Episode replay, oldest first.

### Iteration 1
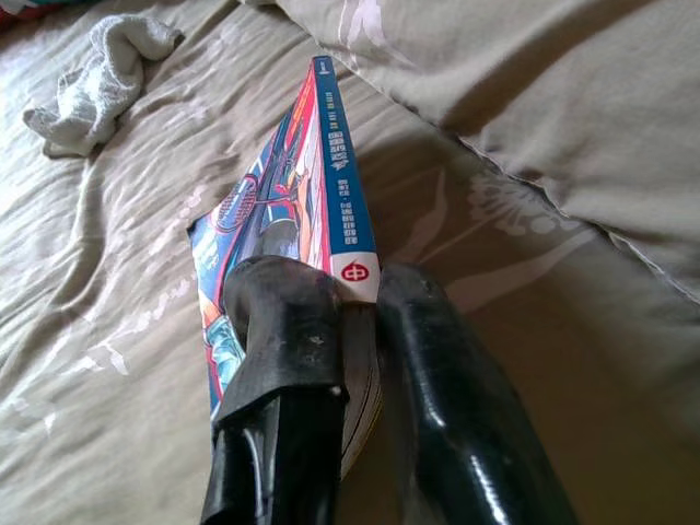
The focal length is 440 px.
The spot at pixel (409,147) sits 0.25 metres from the camera.

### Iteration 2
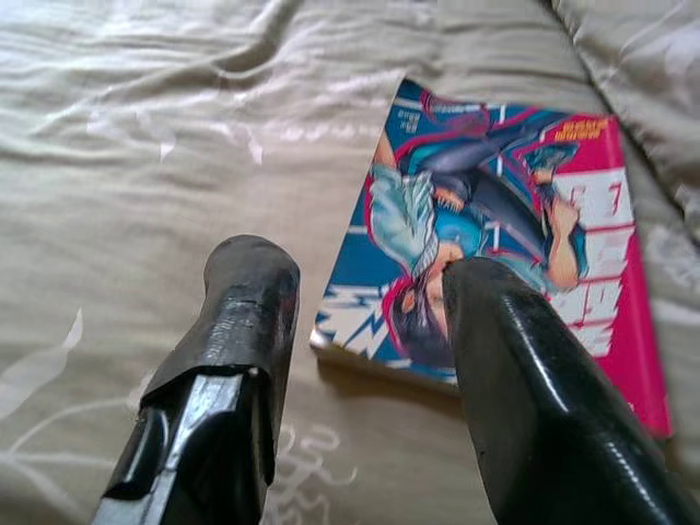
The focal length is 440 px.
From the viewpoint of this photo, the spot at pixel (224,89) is 0.32 metres away.
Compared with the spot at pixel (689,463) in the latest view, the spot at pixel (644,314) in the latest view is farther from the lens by 0.04 metres.
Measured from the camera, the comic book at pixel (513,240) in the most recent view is 0.23 metres away.
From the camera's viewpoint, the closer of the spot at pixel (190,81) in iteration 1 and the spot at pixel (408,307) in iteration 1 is the spot at pixel (408,307) in iteration 1.
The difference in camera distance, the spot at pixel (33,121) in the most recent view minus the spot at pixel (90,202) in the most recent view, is 0.04 metres.
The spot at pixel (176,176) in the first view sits 0.36 metres from the camera.
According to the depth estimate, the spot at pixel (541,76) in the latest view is 0.34 metres from the camera.
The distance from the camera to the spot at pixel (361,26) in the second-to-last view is 0.24 metres.
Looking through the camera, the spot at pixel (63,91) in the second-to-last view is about 0.52 metres away.
